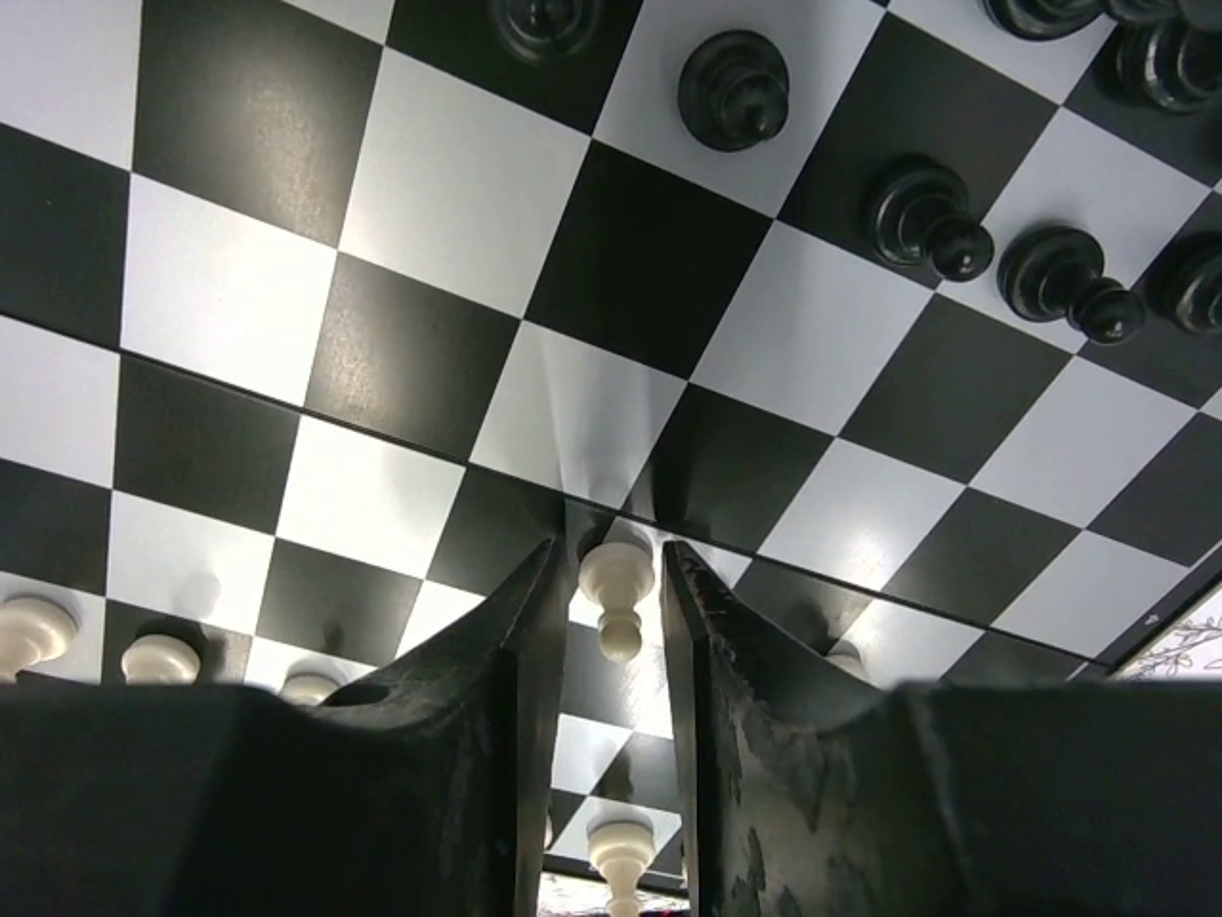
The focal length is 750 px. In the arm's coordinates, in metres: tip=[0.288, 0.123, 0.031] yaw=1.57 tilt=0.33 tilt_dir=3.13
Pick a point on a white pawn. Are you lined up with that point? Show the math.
White pawn: pixel (615, 577)
Going straight down, the gripper lands at: (609, 558)
Gap right in the image ≈ 0.002 m
Gap up in the image ≈ -0.004 m
Image right, in the arm's axes = (cos(yaw), sin(yaw)) = (cos(1.57), sin(1.57)) = (0.001, 1.000)
Image up, in the arm's axes = (-sin(yaw), cos(yaw)) = (-1.000, 0.001)
Move = gap right × image right + gap up × image up = 0.002 × (0.001, 1.000) + (-0.004) × (-1.000, 0.001) = (0.004, 0.002) m
New position = tip + move = (0.288, 0.123) + (0.004, 0.002) = (0.292, 0.125) m
Distance to move = √(0.004² + 0.002²) = 0.004 m
Lined up (within 0.02 m)? 0.004 < 0.02, so yes
